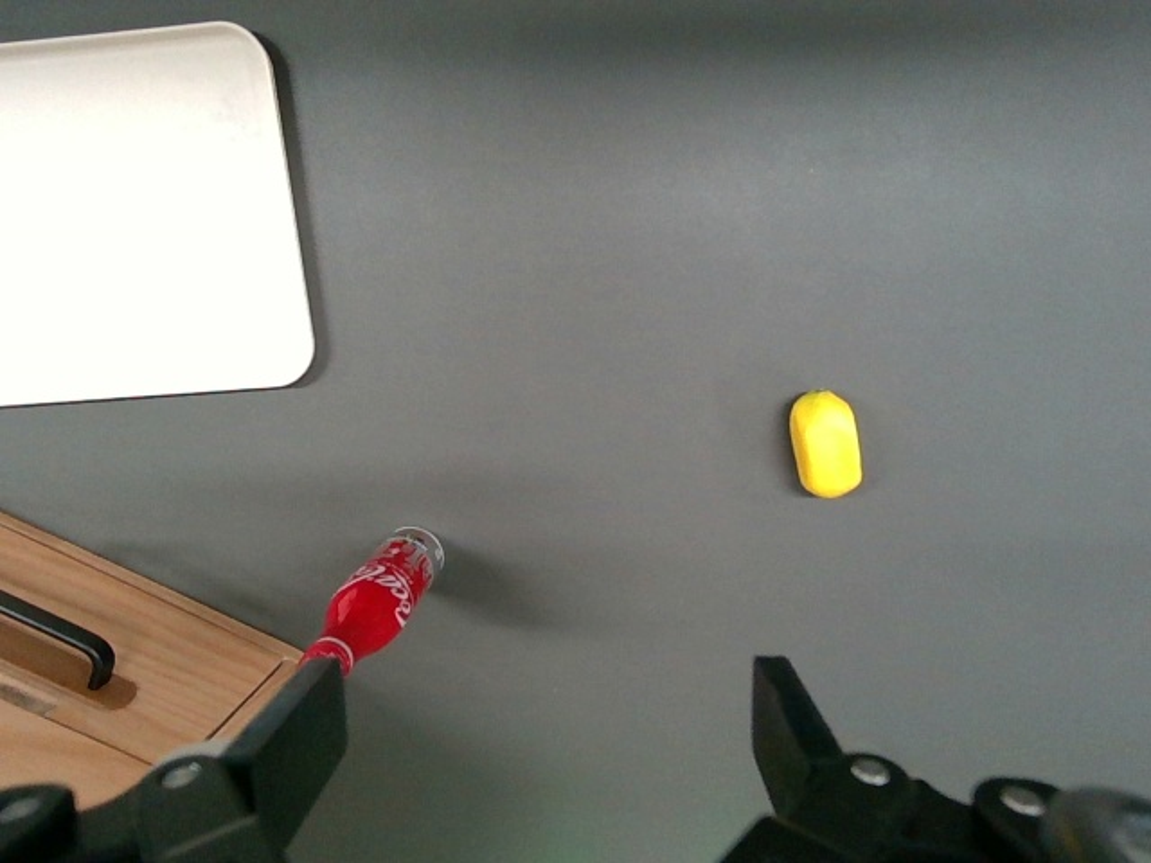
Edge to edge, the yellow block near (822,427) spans 44 mm.
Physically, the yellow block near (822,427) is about 81 mm in length.
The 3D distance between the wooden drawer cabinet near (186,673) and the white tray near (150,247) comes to 335 mm.
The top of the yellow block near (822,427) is 48 mm above the work surface.
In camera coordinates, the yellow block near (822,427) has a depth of 501 mm.
